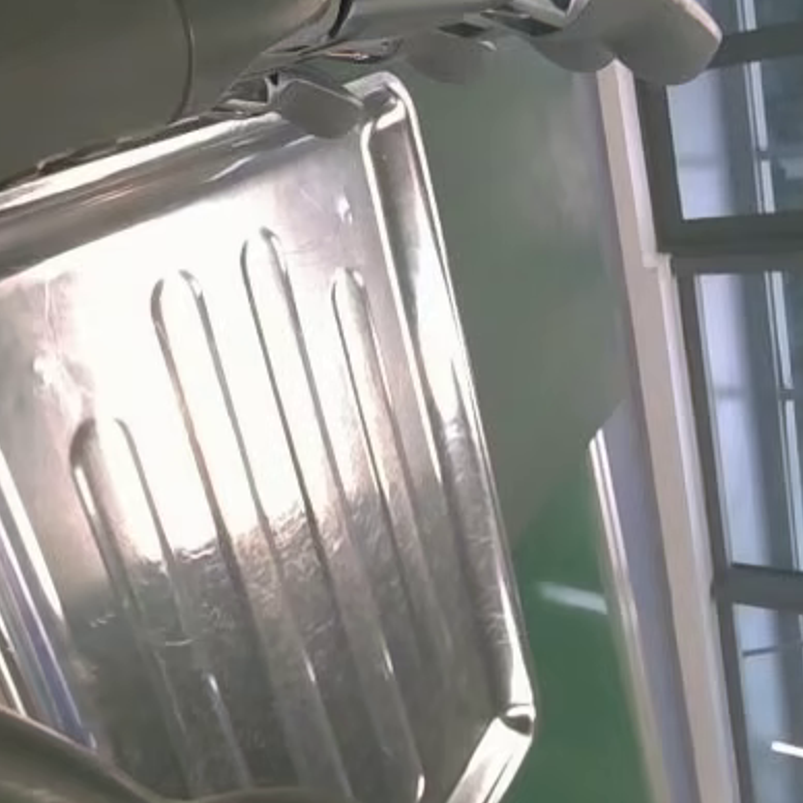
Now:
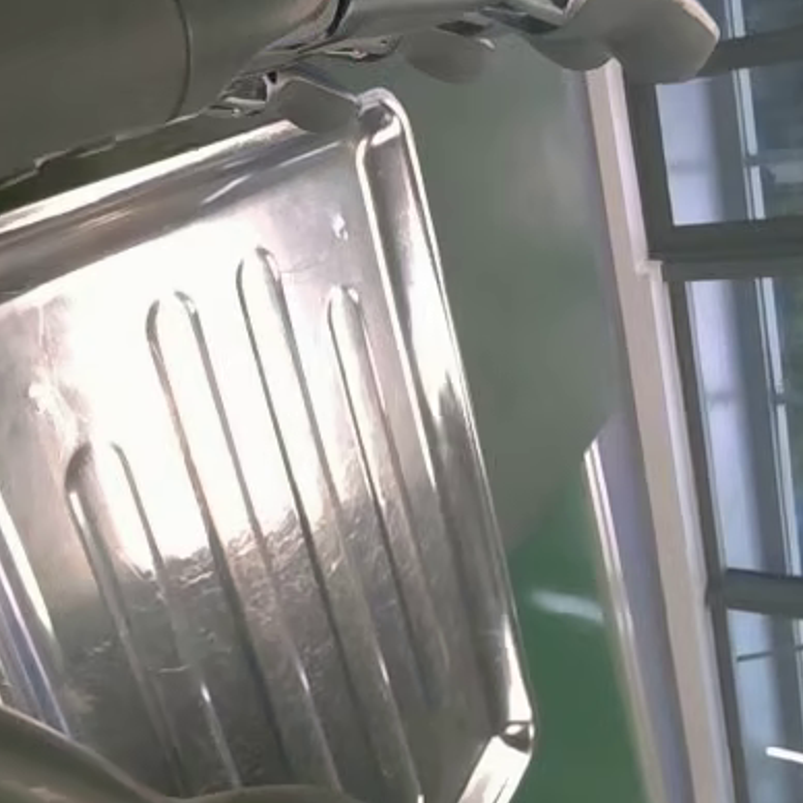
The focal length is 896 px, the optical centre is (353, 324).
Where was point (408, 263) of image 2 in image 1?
[413, 248]
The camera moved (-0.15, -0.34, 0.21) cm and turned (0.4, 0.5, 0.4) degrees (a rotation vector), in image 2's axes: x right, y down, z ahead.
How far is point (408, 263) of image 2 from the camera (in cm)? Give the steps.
Same point in image 1: (413, 248)
Lens distortion: small
Corrected for the turn = (413, 248) rotated by (-0.4, -0.5, -0.4) degrees = (405, 254)
Parallax in y = 254 - 263 = -9 px, too small to triangulate
Depth by eye ≈ 31.5 cm
